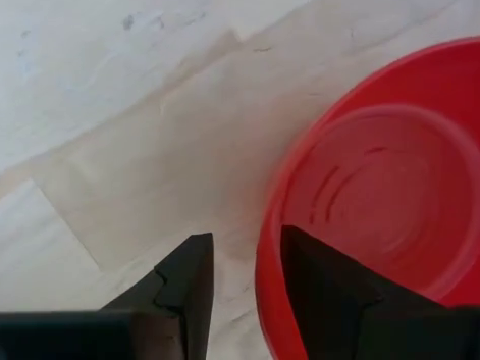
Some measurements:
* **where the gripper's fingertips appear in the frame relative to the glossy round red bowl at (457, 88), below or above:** below
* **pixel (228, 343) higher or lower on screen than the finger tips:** lower
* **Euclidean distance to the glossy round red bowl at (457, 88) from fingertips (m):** 0.086
